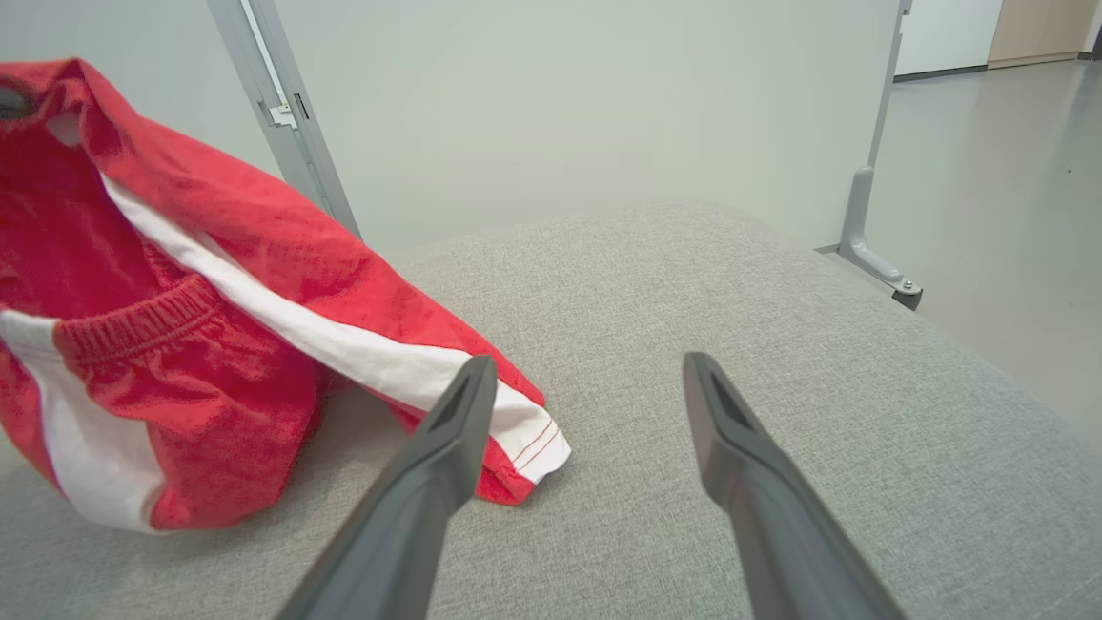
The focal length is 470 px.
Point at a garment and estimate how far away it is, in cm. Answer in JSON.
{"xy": [153, 304], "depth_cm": 17.7}
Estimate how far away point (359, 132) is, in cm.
71.4
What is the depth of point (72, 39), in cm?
56.4
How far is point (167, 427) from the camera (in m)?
0.176
